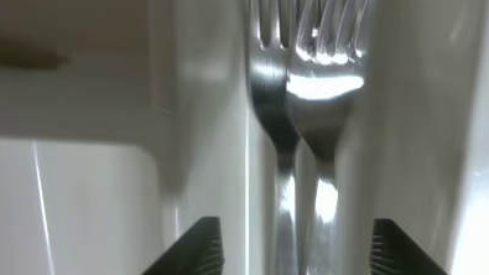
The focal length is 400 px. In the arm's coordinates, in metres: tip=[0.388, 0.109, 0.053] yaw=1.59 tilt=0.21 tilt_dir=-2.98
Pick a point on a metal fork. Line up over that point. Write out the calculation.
Metal fork: at (328, 56)
Where the gripper would land: (295, 151)
Offset right in the picture ≈ 0.011 m
Offset up in the picture ≈ 0.036 m
Picture right, in the arm's axes = (cos(yaw), sin(yaw)) = (cos(1.59), sin(1.59)) = (-0.019, 1.000)
Picture up, in the arm's axes = (-sin(yaw), cos(yaw)) = (-1.000, -0.019)
Move = offset right × picture right + offset up × picture up = 0.011 × (-0.019, 1.000) + 0.036 × (-1.000, -0.019) = (-0.036, 0.010) m
Goal = tip + move = (0.388, 0.109) + (-0.036, 0.010) = (0.352, 0.119) m
Length of the move = √((-0.036)² + 0.010²) = 0.037 m
Already lined up (within 0.02 m)? 0.037 ≥ 0.02, so no
